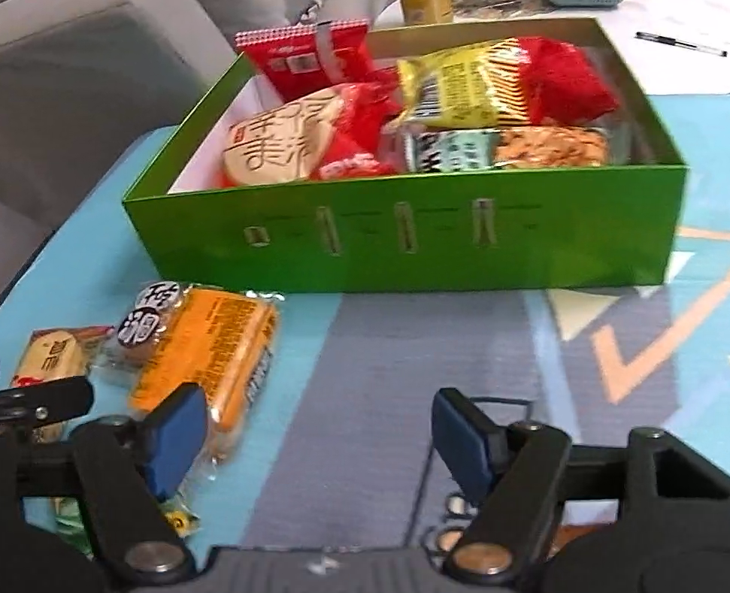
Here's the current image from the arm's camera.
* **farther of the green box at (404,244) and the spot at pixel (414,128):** The spot at pixel (414,128).
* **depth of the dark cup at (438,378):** Not visible.
